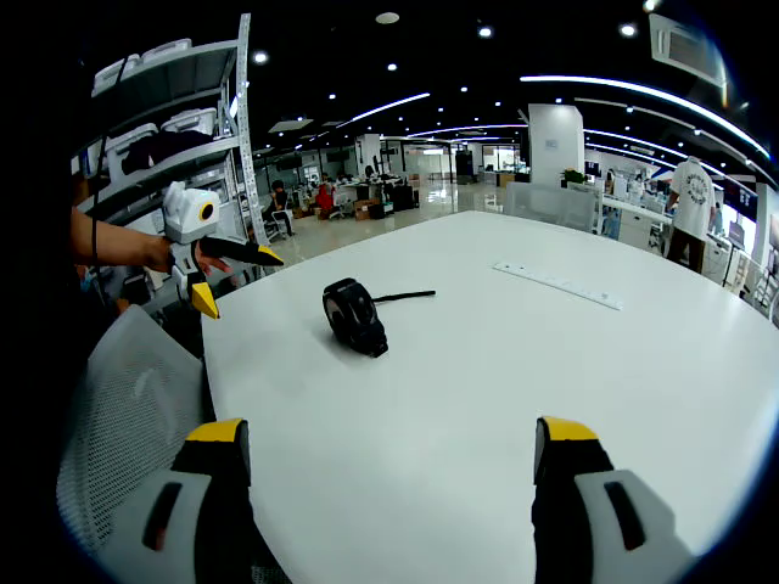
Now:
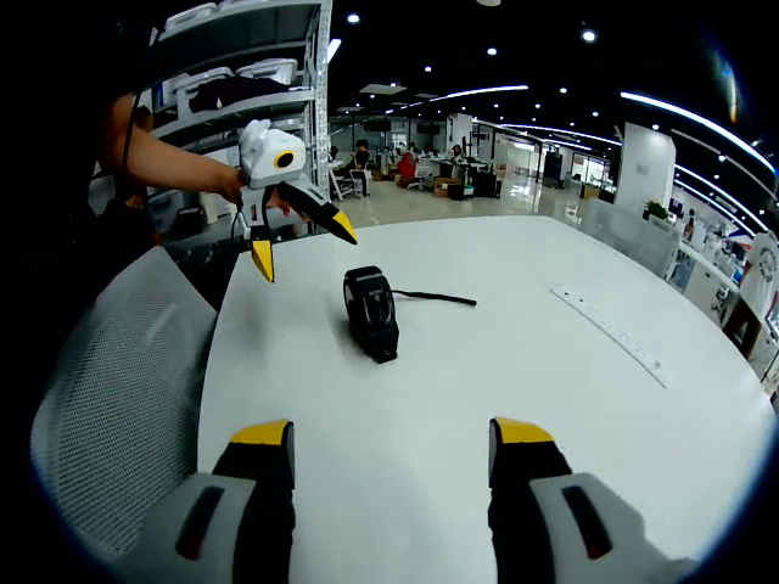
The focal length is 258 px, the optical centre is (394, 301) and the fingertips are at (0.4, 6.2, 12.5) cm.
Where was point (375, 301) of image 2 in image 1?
[360, 303]
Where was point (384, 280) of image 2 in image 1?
[360, 286]
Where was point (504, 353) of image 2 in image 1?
[474, 322]
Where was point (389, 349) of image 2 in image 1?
[380, 342]
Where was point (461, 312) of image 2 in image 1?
[427, 302]
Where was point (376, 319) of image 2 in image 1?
[364, 319]
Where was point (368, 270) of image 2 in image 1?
[344, 282]
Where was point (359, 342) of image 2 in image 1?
[350, 345]
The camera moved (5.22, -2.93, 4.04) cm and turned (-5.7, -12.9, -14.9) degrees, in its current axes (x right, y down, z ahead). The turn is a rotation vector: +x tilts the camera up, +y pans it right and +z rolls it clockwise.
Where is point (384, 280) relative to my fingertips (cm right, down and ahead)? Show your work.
Same point in image 1: (360, 286)
Lens distortion: small
Corrected for the turn = (360, 286) rotated by (5.7, 12.9, 14.9) degrees = (426, 259)
Parallax in x = 426 - 384 = 42 px
Pixels from centre = 426 - 394 = 32 px
Depth = (focal length * move right - pixels from centre * move ahead) / parallax = (258 * 5.22 - 32 * 4.04) / 42 = (1346.76 - 129.28) / 42 = 1217.48 / 42 = 29.0 cm
Right of the camera = (x - centre x) * depth / focal length = (384 - 394) * 29.0 / 258 = -1.1 cm
Down from the camera = (y - centre y) * depth / focal length = (280 - 301) * 29.0 / 258 = -2.4 cm
From the fingertips = (right, down, depth) - fingertips = (-1.1, -2.4, 29.0) - (0.4, 6.2, 12.5) = (-1.5, -8.6, 16.5) cm
If I closed now, would that point be between the fingertips? no
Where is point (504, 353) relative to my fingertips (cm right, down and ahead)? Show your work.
Same point in image 1: (474, 322)
Lens distortion: too large to triangulate
Depth ≈ 29.9 cm
Right of the camera ≈ 13.9 cm
Down from the camera ≈ 6.6 cm
From the fingertips = (right, down, depth) - fingertips = (13.9, 6.6, 29.9) - (0.4, 6.2, 12.5) = (13.5, 0.4, 17.4) cm
If I closed now, would that point be between the fingertips? no
